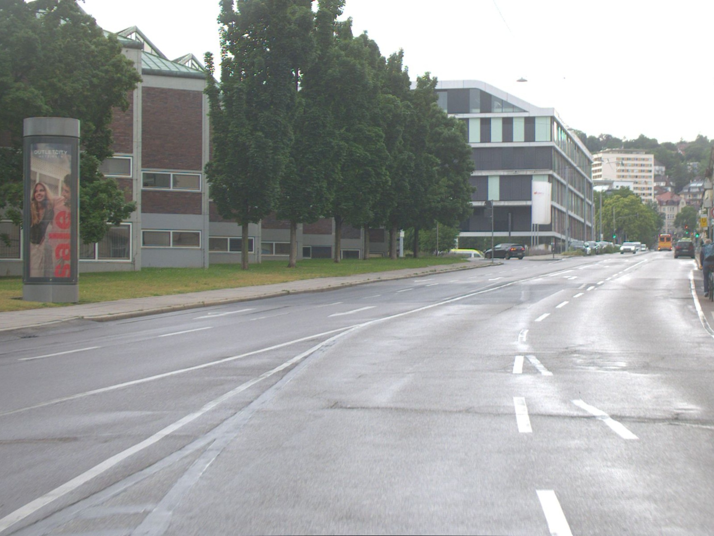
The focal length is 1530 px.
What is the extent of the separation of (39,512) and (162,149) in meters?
66.9

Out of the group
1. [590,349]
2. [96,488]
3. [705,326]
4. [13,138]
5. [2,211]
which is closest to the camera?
[96,488]

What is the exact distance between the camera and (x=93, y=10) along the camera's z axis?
54805 mm

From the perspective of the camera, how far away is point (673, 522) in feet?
27.8

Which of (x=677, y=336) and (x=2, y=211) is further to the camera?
(x=2, y=211)

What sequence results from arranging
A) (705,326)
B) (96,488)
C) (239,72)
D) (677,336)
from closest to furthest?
(96,488) < (677,336) < (705,326) < (239,72)

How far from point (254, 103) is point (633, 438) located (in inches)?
2297

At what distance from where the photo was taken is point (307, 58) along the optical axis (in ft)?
231

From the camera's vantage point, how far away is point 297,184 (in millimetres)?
79281

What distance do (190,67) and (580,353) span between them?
187 feet

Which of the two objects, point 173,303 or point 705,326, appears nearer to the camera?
point 705,326

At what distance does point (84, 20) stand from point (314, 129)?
1002 inches

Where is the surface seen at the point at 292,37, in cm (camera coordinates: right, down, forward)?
(-299, -1050, 7019)

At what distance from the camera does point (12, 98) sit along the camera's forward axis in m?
57.3

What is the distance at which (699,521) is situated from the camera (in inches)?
335

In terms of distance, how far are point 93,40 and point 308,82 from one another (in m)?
18.2

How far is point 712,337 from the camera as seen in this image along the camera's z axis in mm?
24559

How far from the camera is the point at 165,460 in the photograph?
1103 centimetres

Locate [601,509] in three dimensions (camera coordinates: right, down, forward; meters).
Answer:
(1.42, 1.40, 8.89)

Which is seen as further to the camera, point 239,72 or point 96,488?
point 239,72

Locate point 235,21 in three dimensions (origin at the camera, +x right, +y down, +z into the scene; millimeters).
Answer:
(-5665, -11384, 71236)

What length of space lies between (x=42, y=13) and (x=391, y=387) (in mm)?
42211

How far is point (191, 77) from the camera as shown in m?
75.6
